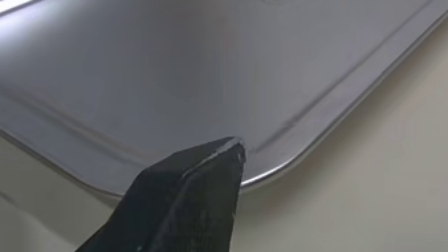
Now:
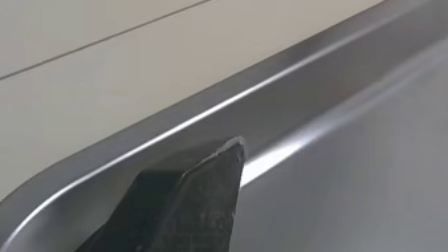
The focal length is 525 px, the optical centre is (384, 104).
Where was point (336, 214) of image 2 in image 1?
out of view
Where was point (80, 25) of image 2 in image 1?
out of view
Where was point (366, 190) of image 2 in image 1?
out of view
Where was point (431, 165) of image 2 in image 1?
out of view
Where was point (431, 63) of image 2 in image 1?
out of view
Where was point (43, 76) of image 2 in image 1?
out of view
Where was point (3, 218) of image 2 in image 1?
out of view
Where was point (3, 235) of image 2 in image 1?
out of view
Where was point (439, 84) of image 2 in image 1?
out of view
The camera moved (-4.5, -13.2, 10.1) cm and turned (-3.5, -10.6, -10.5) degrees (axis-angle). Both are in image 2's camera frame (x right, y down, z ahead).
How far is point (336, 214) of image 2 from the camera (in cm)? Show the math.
In image 1: out of view, so can't triangulate
Estimated depth: about 18.4 cm
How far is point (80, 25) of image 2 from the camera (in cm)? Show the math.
In image 1: out of view, so can't triangulate
Estimated depth: about 24.5 cm
